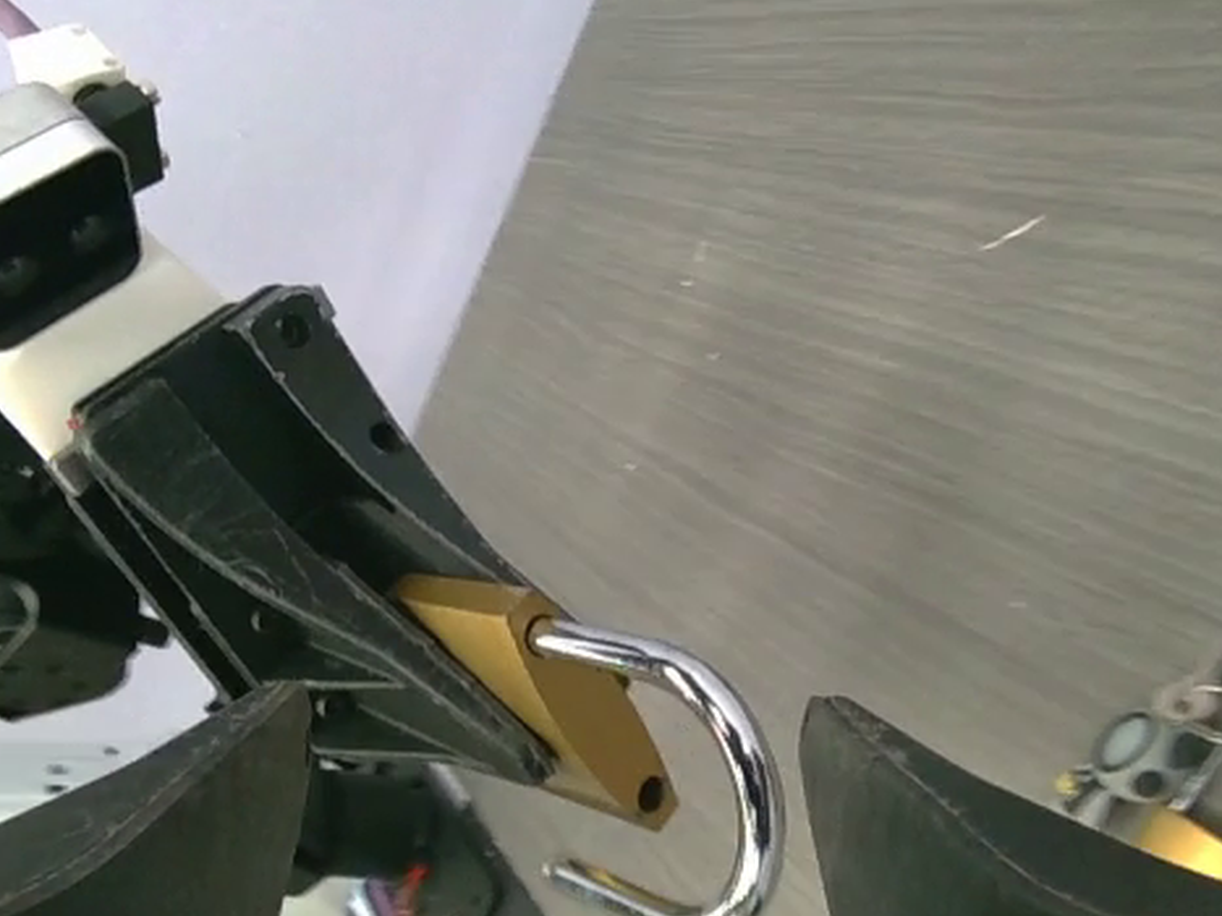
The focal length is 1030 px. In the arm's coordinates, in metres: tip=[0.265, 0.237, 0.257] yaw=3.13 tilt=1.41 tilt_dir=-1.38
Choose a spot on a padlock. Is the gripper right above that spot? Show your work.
Padlock: pixel (1173, 833)
Spot straight below the gripper: (709, 761)
Gap right in the image ≈ -0.002 m
Gap up in the image ≈ 0.015 m (measured in the arm's xy plane; from this camera angle, the point appears below the landing spot)
Image right, in the arm's axes = (cos(yaw), sin(yaw)) = (cos(3.13), sin(3.13)) = (-1.000, 0.012)
Image up, in the arm's axes = (-sin(yaw), cos(yaw)) = (-0.012, -1.000)
Move = gap right × image right + gap up × image up = -0.002 × (-1.000, 0.012) + 0.015 × (-0.012, -1.000) = (0.002, -0.015) m
New position = tip + move = (0.265, 0.237) + (0.002, -0.015) = (0.267, 0.222) m
Distance to move = √(0.002² + (-0.015)²) = 0.015 m
Lined up (within 0.02 m)? 0.015 < 0.02, so yes
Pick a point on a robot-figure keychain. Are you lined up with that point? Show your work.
Robot-figure keychain: pixel (1160, 755)
Spot straight below the gripper: (709, 761)
Gap right in the image ≈ 0.003 m
Gap up in the image ≈ 0.035 m
Image right, in the arm's axes = (cos(yaw), sin(yaw)) = (cos(3.13), sin(3.13)) = (-1.000, 0.012)
Image up, in the arm's axes = (-sin(yaw), cos(yaw)) = (-0.012, -1.000)
Move = gap right × image right + gap up × image up = 0.003 × (-1.000, 0.012) + 0.035 × (-0.012, -1.000) = (-0.003, -0.035) m
New position = tip + move = (0.265, 0.237) + (-0.003, -0.035) = (0.262, 0.202) m
Distance to move = √((-0.003)² + (-0.035)²) = 0.035 m
Lined up (within 0.02 m)? 0.035 ≥ 0.02, so no
